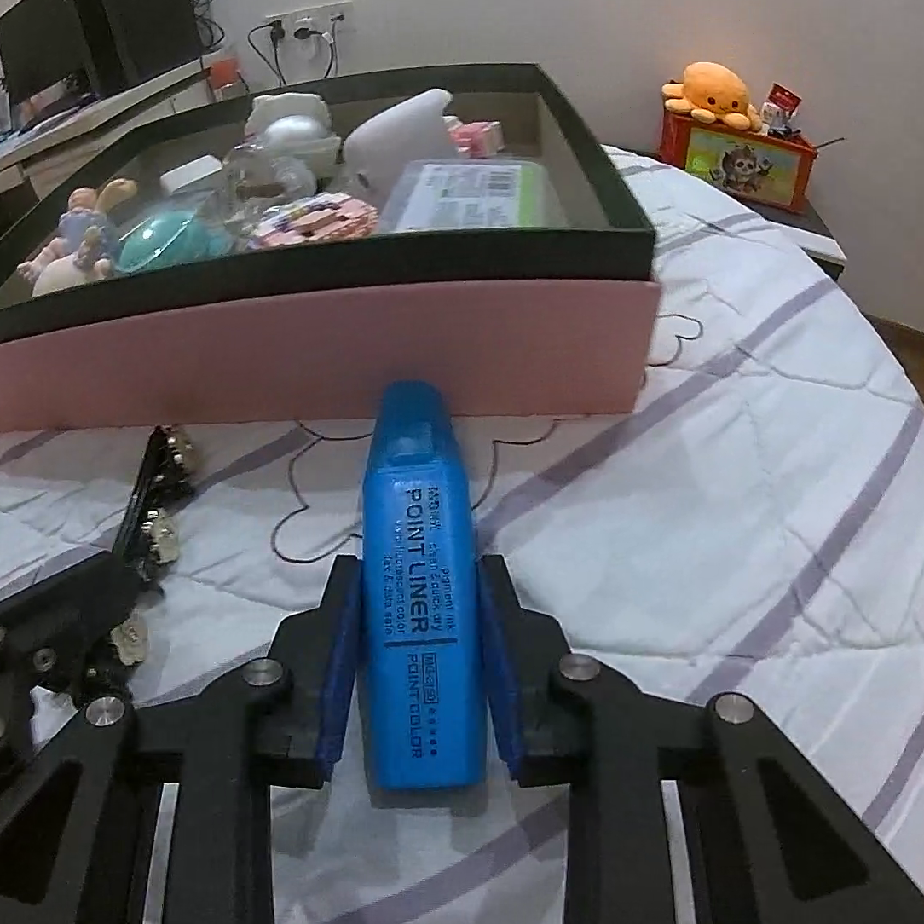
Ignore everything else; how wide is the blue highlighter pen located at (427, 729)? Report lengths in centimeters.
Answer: Maybe 2.3 centimeters.
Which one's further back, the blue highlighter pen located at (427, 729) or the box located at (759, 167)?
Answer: That's the box.
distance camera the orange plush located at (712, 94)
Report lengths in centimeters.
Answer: I'd say 72.1 centimeters.
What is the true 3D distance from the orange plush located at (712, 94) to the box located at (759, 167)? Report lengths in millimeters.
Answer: Best guess: 179 millimeters.
